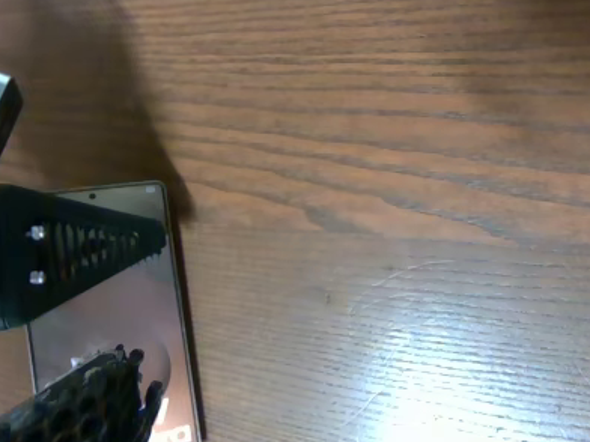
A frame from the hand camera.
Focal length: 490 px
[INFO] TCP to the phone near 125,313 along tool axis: 16.3 cm
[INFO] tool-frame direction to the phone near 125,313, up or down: down
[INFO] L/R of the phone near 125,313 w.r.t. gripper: left
